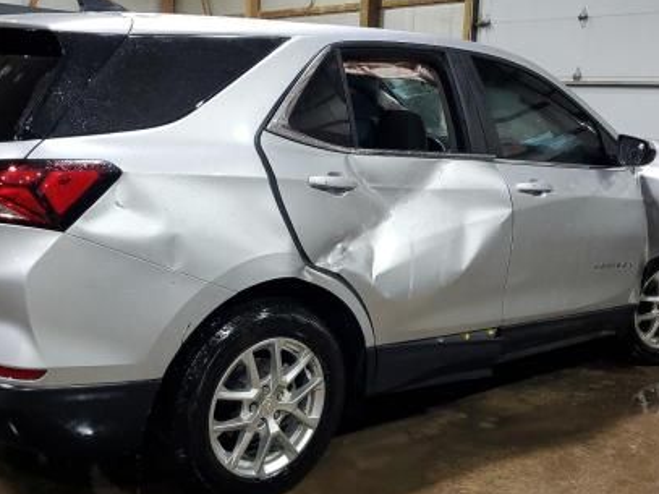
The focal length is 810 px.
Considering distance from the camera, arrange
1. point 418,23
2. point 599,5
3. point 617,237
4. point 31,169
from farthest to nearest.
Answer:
point 418,23 → point 599,5 → point 617,237 → point 31,169

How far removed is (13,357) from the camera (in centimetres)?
220

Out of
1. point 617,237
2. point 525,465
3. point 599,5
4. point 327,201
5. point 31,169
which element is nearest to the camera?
point 31,169

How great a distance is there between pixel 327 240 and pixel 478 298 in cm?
85

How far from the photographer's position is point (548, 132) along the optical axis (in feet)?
12.1

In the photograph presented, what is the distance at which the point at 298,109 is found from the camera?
2736 mm

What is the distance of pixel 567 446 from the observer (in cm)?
346

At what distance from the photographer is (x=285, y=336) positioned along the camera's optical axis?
106 inches

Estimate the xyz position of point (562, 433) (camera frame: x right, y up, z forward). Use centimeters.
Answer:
(103, -82, 360)

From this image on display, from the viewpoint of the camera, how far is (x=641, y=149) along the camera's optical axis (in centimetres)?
395

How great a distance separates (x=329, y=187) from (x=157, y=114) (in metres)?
0.64

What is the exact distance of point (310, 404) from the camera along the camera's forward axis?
285cm

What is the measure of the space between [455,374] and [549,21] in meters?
6.20

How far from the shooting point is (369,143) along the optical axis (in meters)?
2.99

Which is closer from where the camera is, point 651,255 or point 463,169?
point 463,169

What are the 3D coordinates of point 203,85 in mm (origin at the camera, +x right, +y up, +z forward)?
(-402, 514, 2557)

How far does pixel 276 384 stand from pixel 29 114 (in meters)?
1.16

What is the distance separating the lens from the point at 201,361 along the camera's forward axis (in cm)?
249

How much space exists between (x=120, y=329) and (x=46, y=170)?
1.62 ft

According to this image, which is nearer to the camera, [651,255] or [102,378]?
[102,378]

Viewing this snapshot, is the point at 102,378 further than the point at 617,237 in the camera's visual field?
No

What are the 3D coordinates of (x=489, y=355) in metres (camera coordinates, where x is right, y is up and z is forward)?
(0.67, -0.46, 3.42)

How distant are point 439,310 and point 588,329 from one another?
112cm
